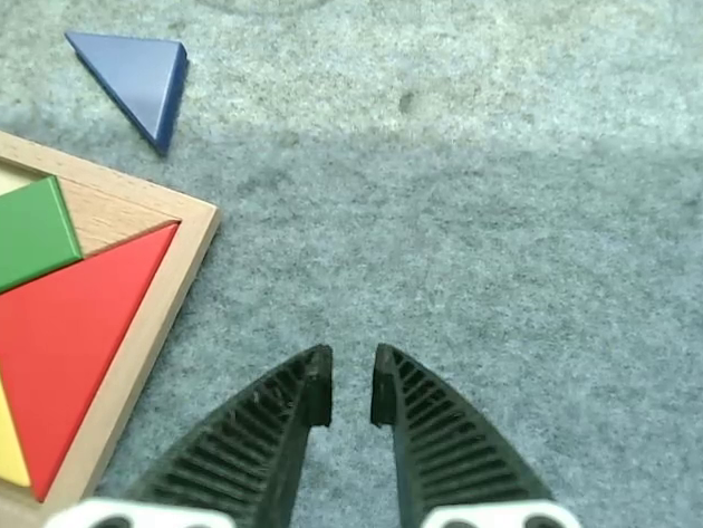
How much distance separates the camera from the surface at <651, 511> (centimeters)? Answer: 15.8 centimeters
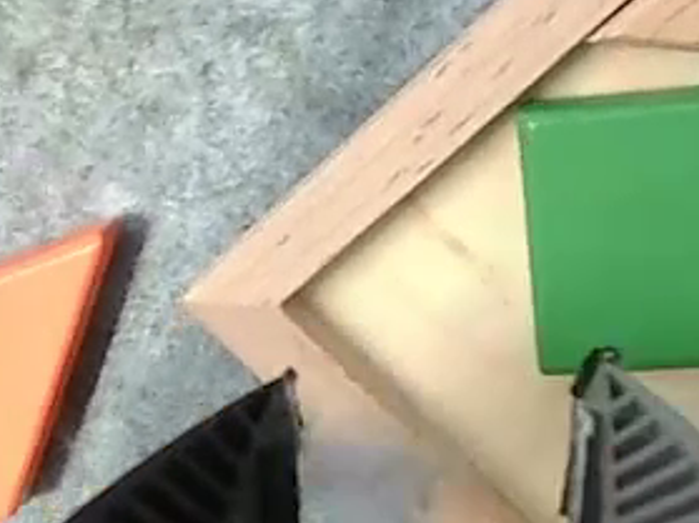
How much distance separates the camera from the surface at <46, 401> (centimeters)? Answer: 15.6 centimeters
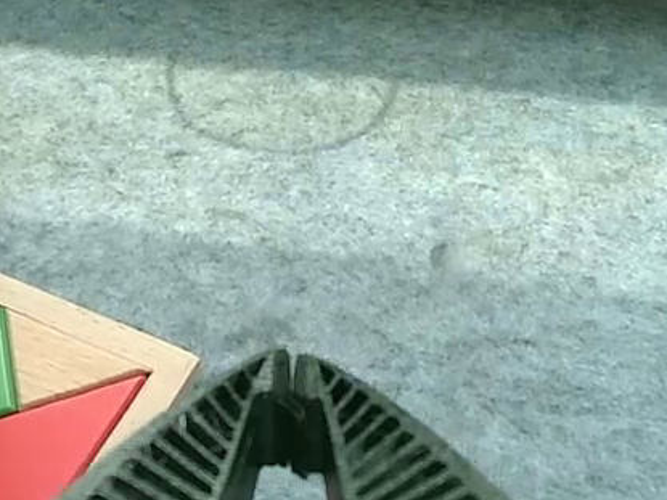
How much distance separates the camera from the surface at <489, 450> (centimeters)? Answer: 19.9 centimeters
